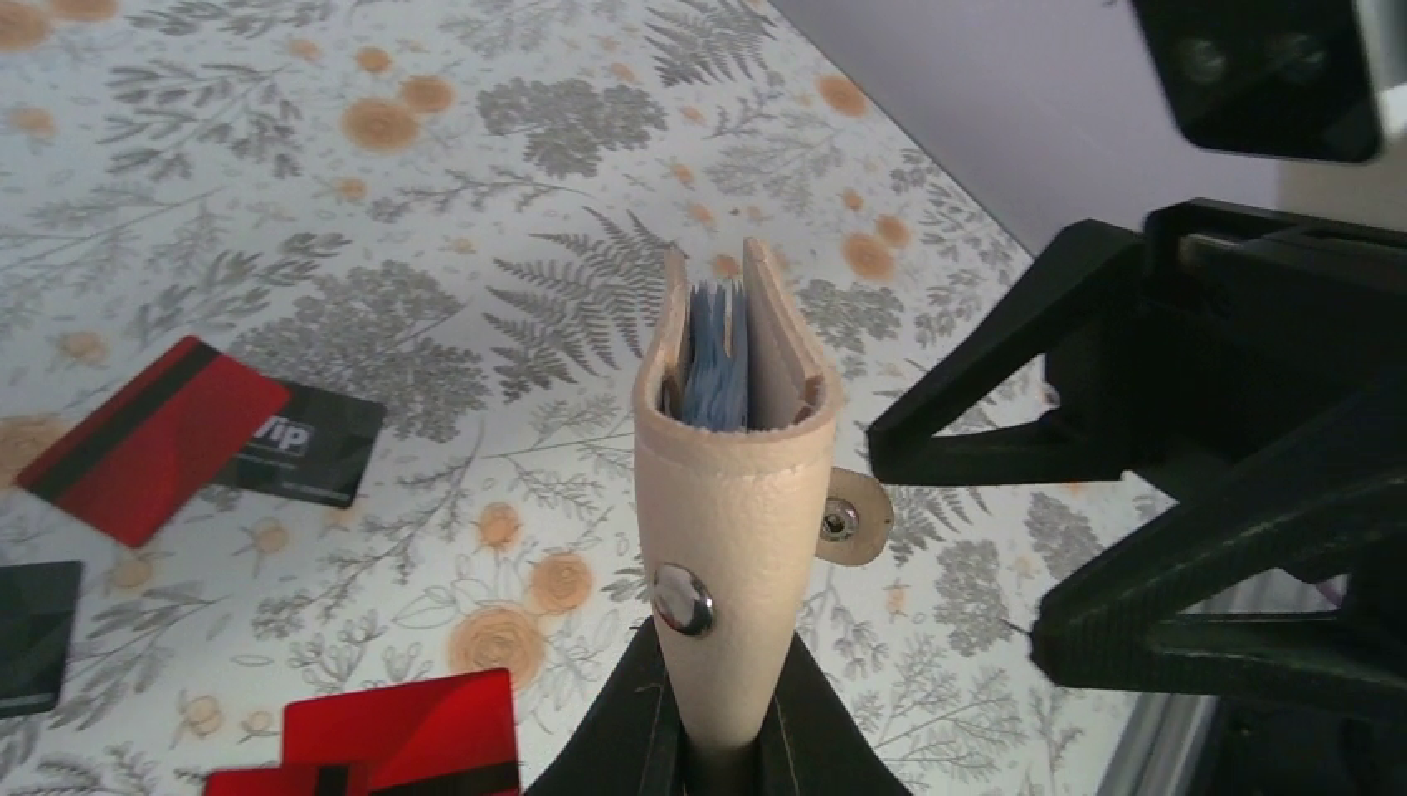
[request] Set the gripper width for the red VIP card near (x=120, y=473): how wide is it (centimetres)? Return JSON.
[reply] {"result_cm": 5.5}
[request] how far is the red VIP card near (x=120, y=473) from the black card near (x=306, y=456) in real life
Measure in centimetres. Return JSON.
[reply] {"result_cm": 6.7}
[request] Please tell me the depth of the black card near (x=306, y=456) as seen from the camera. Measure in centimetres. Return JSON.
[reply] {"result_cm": 31.7}
